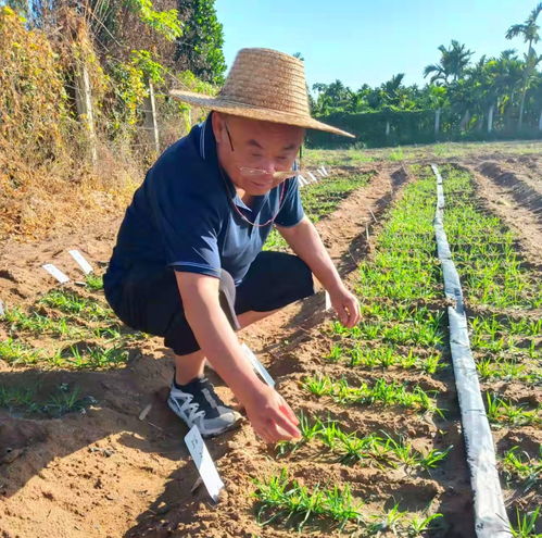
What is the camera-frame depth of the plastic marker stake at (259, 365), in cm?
234.4
